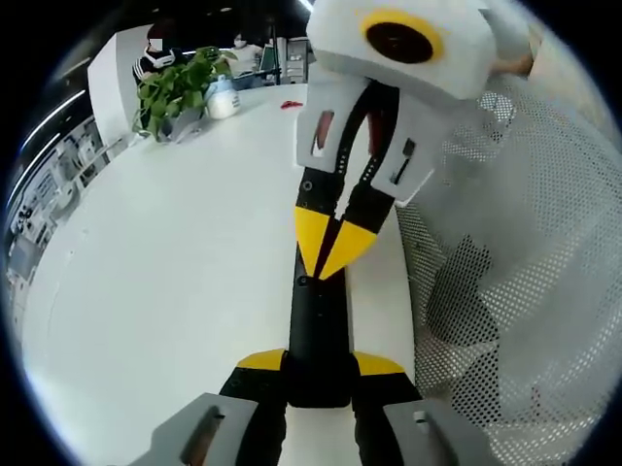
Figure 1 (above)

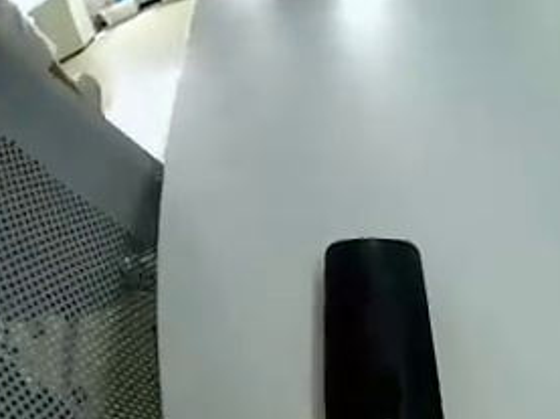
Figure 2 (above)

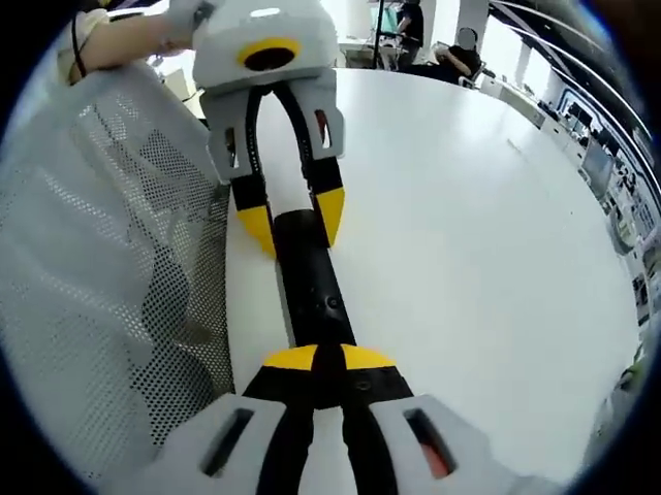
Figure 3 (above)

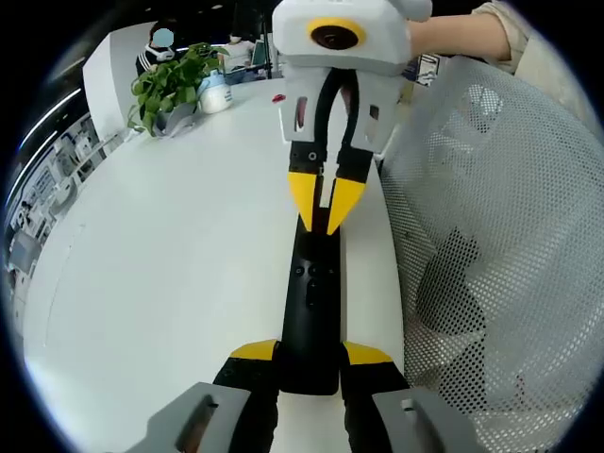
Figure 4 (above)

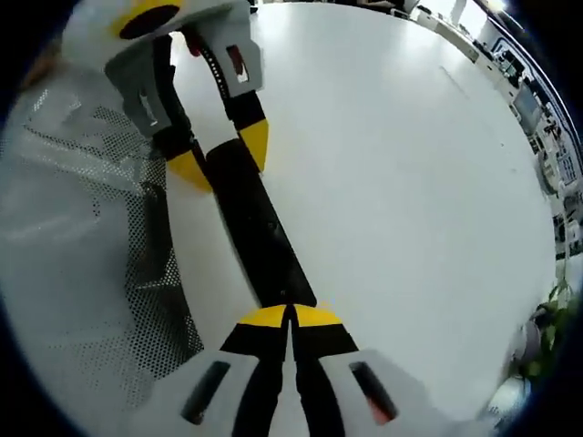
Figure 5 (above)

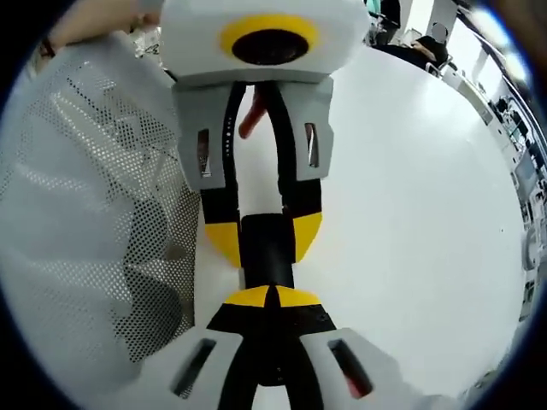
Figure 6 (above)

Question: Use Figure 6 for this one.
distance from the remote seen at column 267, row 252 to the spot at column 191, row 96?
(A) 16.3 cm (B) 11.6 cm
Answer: (B)

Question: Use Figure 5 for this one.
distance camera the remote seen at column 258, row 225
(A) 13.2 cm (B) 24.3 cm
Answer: (A)

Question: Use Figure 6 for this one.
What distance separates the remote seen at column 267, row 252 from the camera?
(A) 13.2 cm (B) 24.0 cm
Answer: (A)

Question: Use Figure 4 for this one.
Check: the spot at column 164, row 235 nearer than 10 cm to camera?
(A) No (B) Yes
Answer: (A)

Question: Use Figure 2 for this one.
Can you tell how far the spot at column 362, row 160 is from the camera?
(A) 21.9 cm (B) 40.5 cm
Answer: (A)

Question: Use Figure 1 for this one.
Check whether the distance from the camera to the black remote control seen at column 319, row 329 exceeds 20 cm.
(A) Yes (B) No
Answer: (B)

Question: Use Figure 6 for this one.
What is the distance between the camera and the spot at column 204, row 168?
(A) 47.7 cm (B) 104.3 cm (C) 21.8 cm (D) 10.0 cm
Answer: (D)

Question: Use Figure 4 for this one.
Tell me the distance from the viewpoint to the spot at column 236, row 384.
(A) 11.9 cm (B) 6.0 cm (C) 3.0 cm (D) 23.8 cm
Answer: (B)

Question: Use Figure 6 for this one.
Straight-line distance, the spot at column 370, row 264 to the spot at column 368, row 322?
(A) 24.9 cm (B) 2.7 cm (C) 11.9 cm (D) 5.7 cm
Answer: (D)

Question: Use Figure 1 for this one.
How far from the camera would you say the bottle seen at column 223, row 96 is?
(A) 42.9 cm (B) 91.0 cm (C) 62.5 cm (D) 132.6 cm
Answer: (A)

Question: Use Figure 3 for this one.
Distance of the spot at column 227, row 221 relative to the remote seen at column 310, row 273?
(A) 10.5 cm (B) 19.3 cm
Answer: (A)

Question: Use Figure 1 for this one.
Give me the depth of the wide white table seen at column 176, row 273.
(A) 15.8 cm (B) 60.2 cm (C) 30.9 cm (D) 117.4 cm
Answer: (A)

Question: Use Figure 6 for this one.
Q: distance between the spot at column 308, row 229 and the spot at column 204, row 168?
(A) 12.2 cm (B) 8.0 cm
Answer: (B)

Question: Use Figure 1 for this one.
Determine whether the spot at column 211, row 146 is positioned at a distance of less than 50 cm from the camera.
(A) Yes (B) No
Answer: (A)

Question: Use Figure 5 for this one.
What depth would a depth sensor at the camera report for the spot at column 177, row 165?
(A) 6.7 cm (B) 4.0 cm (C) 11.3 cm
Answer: (C)

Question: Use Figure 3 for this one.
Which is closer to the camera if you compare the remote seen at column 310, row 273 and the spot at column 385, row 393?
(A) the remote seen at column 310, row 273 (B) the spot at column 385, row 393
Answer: (B)

